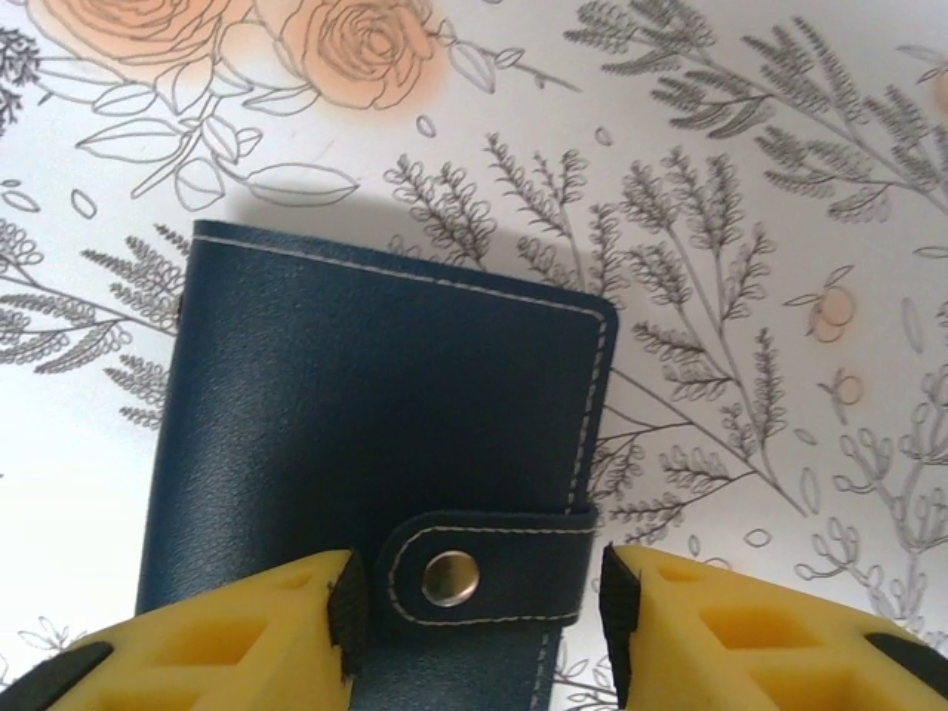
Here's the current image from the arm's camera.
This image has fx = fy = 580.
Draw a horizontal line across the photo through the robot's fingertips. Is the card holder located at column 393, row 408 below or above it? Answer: above
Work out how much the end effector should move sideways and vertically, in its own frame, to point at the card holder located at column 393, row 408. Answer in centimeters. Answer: left 1.6 centimeters and up 2.2 centimeters
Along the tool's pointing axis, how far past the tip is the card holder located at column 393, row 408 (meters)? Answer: approx. 0.017 meters
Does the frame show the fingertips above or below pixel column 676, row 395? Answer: below
